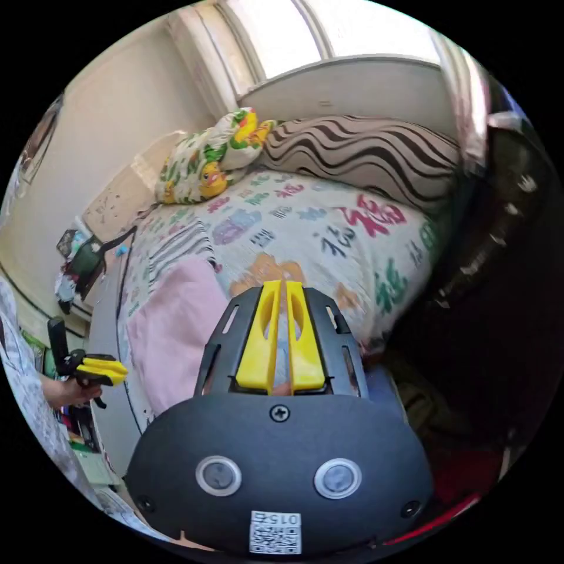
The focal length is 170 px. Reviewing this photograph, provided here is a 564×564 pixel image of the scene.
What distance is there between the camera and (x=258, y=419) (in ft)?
0.14

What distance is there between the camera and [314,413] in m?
0.04
